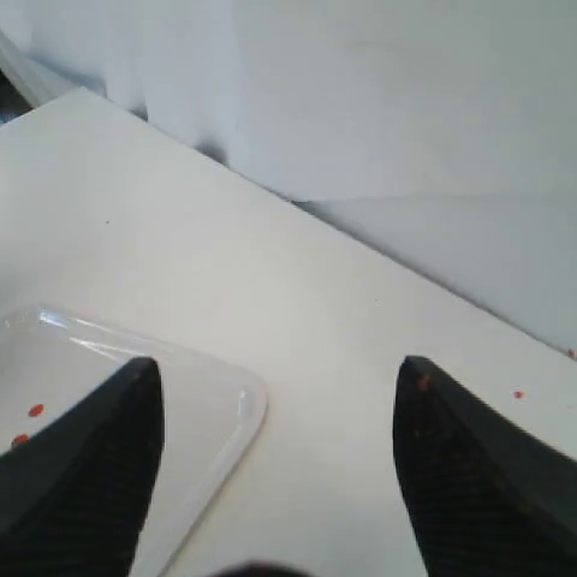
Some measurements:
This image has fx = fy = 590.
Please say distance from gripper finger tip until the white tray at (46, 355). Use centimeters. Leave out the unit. 34.4
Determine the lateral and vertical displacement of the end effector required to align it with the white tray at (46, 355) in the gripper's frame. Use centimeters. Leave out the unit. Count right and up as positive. (-15.6, -13.4)
